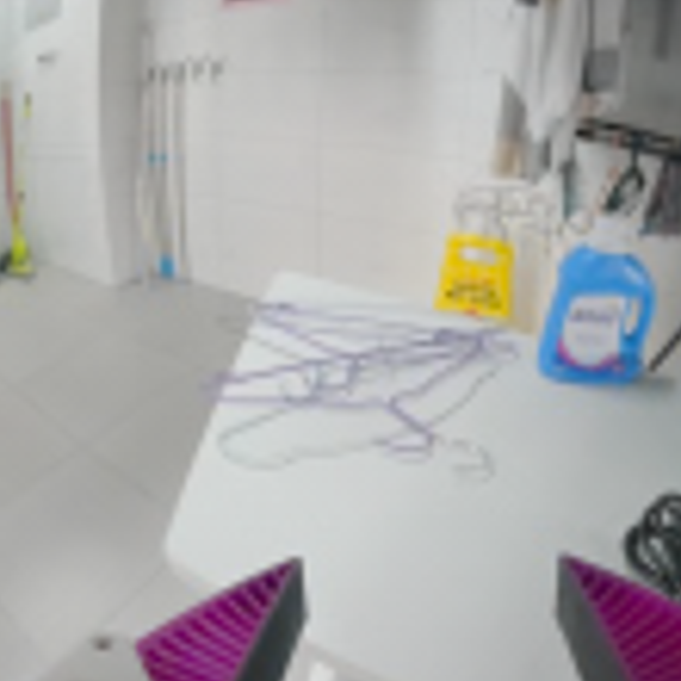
<question>How far does the spot at (21, 195) lie from the point of view of this shot? Answer in meters. A rough figure will do.</question>
<answer>2.9</answer>
<question>What's the distance to the white table near (368, 541) from the camera position? Answer in meters. A rough figure will do.</question>
<answer>0.5</answer>
<question>the depth at the spot at (58, 77)? Answer in meters. A rough figure will do.</question>
<answer>2.3</answer>
<question>Which one is less deep in the scene, the spot at (349, 256) or the spot at (547, 89)?</question>
<answer>spot at (547, 89)</answer>
<question>how far is it the spot at (21, 195) to the spot at (238, 58)
Answer in meters. A rough figure will do.</question>
<answer>1.8</answer>
<question>Which has the larger distance to the camera, the spot at (238, 58) or the spot at (133, 269)?</question>
<answer>spot at (133, 269)</answer>
<question>the camera and the spot at (77, 15) less than 0.9 m apart?</question>
<answer>No.</answer>
<question>Estimate the distance that separates the spot at (547, 89) and the white table near (368, 541). Answer in meters. A rough figure will do.</question>
<answer>1.0</answer>
